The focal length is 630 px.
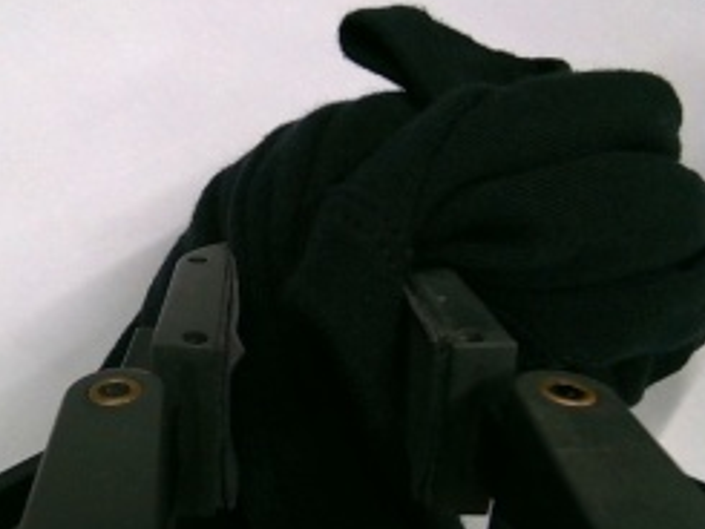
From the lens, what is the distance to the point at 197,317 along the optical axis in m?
0.083

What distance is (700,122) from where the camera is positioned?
30.4cm

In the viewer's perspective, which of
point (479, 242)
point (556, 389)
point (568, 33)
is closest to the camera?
point (556, 389)

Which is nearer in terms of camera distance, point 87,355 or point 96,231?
point 87,355

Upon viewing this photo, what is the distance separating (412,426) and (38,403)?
0.315ft

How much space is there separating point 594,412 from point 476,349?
1.5cm

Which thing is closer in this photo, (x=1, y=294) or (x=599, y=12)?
(x=1, y=294)

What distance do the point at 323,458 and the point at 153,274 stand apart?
9.3 cm

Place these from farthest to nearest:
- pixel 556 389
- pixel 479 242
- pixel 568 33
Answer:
pixel 568 33, pixel 479 242, pixel 556 389

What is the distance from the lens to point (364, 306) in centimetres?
9.4

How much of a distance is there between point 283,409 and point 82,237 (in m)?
0.101

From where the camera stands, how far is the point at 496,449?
0.250ft

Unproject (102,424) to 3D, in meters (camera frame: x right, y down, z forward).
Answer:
(-0.027, 0.017, 0.063)

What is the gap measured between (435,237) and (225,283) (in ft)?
0.115

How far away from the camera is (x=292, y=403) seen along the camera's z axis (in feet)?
0.311

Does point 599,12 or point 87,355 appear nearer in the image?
point 87,355

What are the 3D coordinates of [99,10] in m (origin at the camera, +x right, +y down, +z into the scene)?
(-0.092, -0.093, 0.220)

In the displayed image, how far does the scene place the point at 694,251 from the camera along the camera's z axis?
0.123 metres

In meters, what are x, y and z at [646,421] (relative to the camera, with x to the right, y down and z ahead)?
(0.085, 0.047, 0.196)

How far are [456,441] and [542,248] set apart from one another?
0.127 ft

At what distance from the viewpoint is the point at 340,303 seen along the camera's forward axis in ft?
0.308

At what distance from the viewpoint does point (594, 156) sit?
4.39 inches

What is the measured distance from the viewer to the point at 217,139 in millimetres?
203
